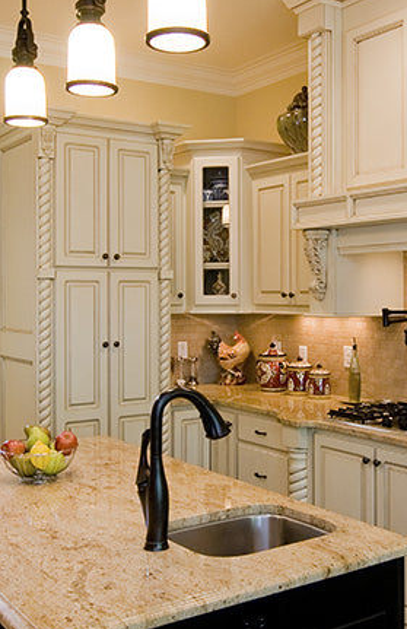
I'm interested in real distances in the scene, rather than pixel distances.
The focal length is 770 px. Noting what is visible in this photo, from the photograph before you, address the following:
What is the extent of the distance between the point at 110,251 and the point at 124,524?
7.87ft

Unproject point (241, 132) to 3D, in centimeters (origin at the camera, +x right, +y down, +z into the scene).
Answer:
(26, -124, 520)

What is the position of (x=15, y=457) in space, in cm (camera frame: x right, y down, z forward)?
(-59, 45, 243)

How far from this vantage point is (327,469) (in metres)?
3.57

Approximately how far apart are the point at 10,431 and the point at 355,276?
2065 millimetres

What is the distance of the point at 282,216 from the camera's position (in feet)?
14.5

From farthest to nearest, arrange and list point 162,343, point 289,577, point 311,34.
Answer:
point 162,343, point 311,34, point 289,577

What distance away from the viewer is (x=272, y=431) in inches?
158

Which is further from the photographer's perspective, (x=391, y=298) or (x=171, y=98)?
(x=171, y=98)

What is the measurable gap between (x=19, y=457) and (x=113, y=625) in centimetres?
111

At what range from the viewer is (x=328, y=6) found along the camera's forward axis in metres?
3.66

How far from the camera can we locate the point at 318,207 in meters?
3.76

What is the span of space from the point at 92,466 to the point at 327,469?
1.30 metres

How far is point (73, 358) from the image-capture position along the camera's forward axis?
409 centimetres

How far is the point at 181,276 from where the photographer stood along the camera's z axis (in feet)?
15.6

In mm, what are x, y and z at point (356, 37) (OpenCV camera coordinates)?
(729, -1317, 3603)

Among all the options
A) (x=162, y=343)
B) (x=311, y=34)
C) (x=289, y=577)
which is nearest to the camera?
(x=289, y=577)

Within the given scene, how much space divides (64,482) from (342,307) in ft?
6.08

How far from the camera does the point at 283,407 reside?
156 inches

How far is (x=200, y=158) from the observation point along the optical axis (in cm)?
466

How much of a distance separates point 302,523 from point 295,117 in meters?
2.68

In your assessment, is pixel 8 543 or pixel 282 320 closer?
pixel 8 543
